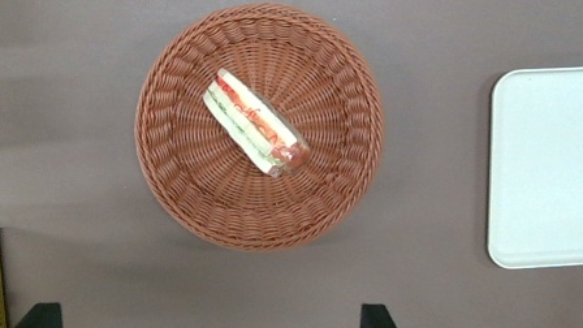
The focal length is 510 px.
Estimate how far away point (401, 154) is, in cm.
63.3
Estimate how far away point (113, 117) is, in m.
0.62
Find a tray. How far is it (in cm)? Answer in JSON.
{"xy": [578, 133], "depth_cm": 62.7}
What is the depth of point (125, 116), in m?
0.62
